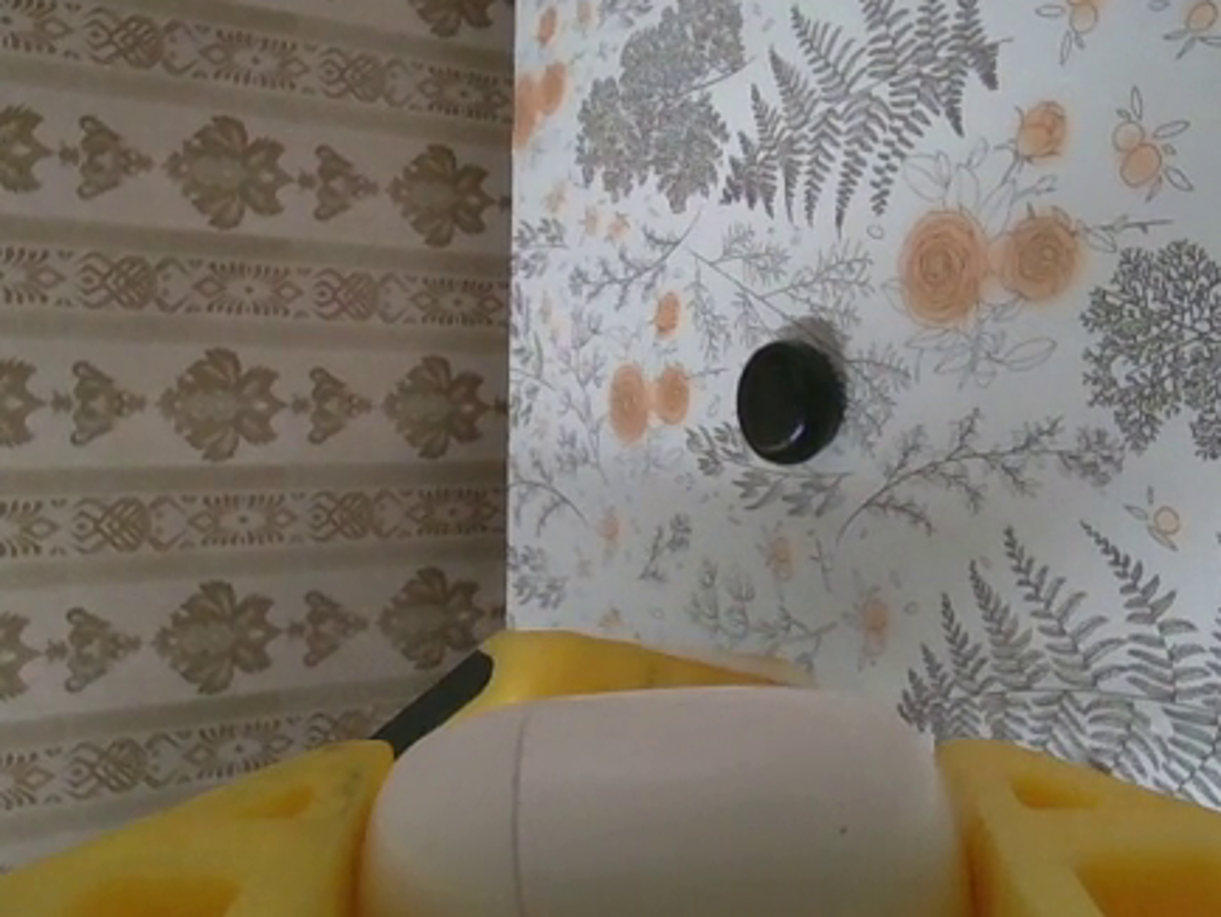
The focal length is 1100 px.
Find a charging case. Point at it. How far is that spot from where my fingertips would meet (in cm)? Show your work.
Where the fingertips would meet: pixel (663, 797), depth ≈ 9.3 cm
Charging case: pixel (656, 856), depth ≈ 7.3 cm
Forward = object depth - fingertip depth = 7.3 - 9.3 = -2.0 cm
Right of the fingertips ≈ -0.1 cm
Down from the fingertips ≈ -0.4 cm
Total distance = √(forward² + right² + down²) = √((-2.0)² + (-0.1)² + (-0.4)²) = 2.0 cm
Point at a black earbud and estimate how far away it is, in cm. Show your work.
Pixel: (791, 398)
Edge pixels: (791, 338), (791, 465)
Apparent size = 465 - 338 = 127 px
True size ≈ 4.9 cm
Depth = focal length · true size / apparent size = 1100 · 4.9 / 127 = 42.4 cm
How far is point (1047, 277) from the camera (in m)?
0.344
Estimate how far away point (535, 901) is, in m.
0.073
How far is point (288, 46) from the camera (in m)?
0.687
